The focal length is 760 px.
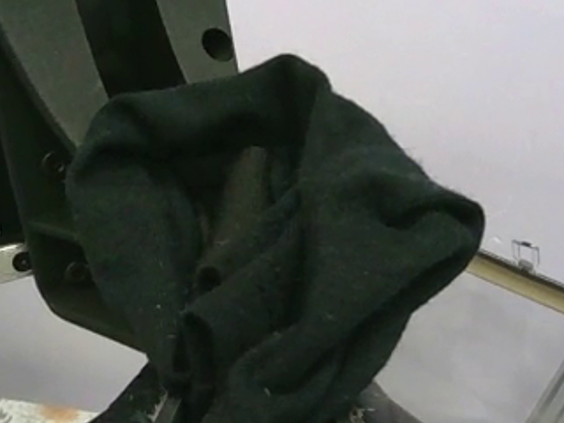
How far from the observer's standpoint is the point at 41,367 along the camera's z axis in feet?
2.529

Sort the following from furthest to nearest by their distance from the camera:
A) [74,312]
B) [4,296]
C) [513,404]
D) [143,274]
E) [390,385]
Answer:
[513,404], [390,385], [4,296], [74,312], [143,274]

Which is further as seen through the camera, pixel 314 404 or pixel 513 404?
pixel 513 404

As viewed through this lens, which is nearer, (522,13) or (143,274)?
(143,274)

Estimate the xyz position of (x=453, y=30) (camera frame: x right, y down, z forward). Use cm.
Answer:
(16.1, -16.9, 73.5)

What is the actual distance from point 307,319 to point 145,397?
26 mm

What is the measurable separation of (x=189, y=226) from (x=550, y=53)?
2.349ft

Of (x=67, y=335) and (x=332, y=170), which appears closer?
(x=332, y=170)

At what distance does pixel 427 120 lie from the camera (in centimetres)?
76.6

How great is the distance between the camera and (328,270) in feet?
0.368

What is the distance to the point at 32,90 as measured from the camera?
0.171 metres

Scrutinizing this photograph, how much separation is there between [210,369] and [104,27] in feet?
0.371

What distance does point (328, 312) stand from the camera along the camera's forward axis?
109 mm

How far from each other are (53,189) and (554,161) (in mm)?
722

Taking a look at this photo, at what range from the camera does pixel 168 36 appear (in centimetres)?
18.7

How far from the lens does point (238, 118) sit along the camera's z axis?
0.460 ft

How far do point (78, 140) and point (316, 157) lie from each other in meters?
0.066

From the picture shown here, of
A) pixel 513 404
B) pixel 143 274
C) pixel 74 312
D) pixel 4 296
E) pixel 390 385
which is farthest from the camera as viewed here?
pixel 513 404

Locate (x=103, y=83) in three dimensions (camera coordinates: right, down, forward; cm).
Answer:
(-4.6, -3.2, 19.5)

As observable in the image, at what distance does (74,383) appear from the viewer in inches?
30.92

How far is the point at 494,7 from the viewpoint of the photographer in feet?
2.417

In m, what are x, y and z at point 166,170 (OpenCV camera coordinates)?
(-0.021, -0.007, 0.139)

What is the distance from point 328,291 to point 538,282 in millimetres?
659
